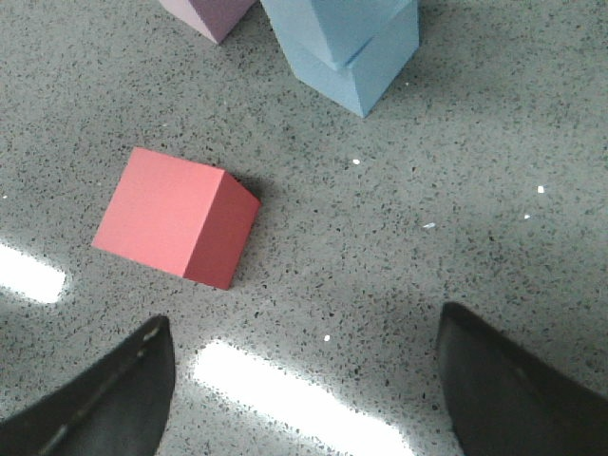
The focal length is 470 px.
1. How much higher or lower than the tool line is the pebbly blue block at [355, 85], as seen by the wrist camera? Tell me briefly.
Should be 4.7 cm up.
2. Tell me the along-axis distance from the gripper's tips to the pebbly blue block at [355, 85]. Tell me briefly.
Something like 18.1 cm.
3. Side of the pebbly blue block at [355, 85] with respect to the end effector: left or right? Tell me briefly.
Confirmed: right.
